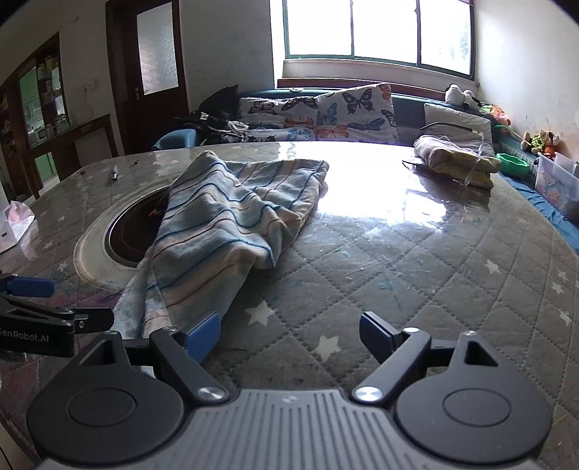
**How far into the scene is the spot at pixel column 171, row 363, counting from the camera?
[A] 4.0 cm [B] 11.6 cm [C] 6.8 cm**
C

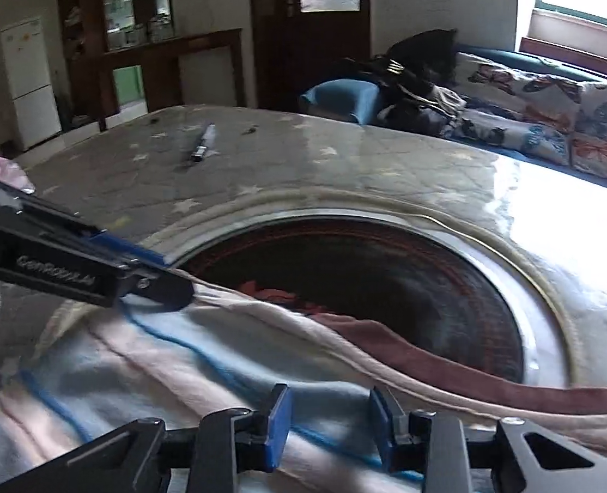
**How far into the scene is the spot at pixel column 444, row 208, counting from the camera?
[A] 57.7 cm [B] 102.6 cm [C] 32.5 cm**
C

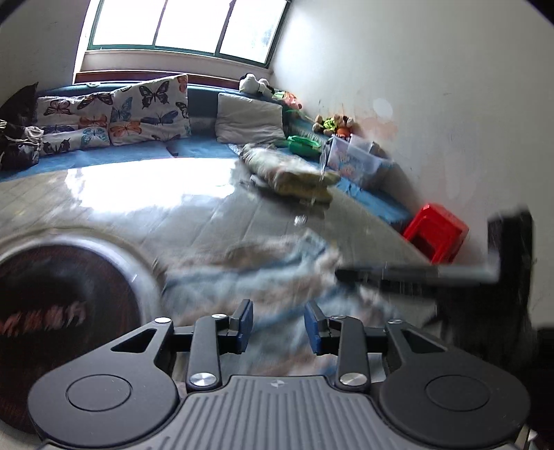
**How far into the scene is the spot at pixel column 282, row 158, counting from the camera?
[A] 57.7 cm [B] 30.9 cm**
A

